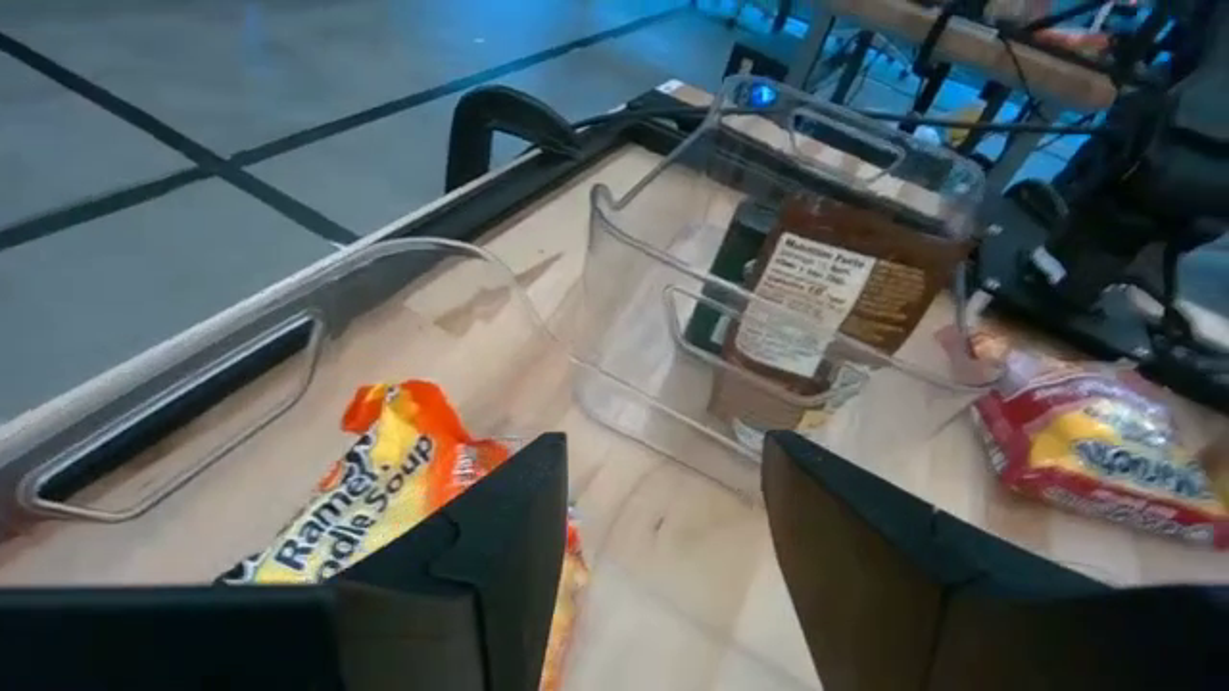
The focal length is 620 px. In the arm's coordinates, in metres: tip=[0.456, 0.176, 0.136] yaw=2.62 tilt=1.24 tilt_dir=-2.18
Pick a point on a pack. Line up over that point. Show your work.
Pack: at (394, 488)
Going straight down, the gripper lands: below the picture
Gap right in the picture ≈ -0.061 m
Gap up in the picture ≈ 0.047 m
Picture right, in the arm's axes = (cos(yaw), sin(yaw)) = (cos(2.62), sin(2.62)) = (-0.867, 0.498)
Picture up, in the arm's axes = (-sin(yaw), cos(yaw)) = (-0.498, -0.867)
Move = gap right * picture right + gap up * picture up = -0.061 * (-0.867, 0.498) + 0.047 * (-0.498, -0.867) = (0.029, -0.071) m
Target = tip + move = (0.456, 0.176) + (0.029, -0.071) = (0.485, 0.105) m
Length of the move = sqrt(0.029^2 + (-0.071)^2) = 0.077 m
Lined up before the move (within 0.02 m)? 0.077 >= 0.02, so no
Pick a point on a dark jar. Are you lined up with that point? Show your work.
Dark jar: at (826, 298)
Going straight down, the gripper lands: below the picture
Gap right in the picture ≈ 0.091 m
Gap up in the picture ≈ 0.146 m
Picture right, in the arm's axes = (cos(yaw), sin(yaw)) = (cos(2.62), sin(2.62)) = (-0.867, 0.498)
Picture up, in the arm's axes = (-sin(yaw), cos(yaw)) = (-0.498, -0.867)
Move = gap right * picture right + gap up * picture up = 0.091 * (-0.867, 0.498) + 0.146 * (-0.498, -0.867) = (-0.152, -0.081) m
Target = tip + move = (0.456, 0.176) + (-0.152, -0.081) = (0.304, 0.095) m
Length of the move = sqrt((-0.152)^2 + (-0.081)^2) = 0.172 m
Lined up (within 0.02 m)? 0.172 >= 0.02, so no
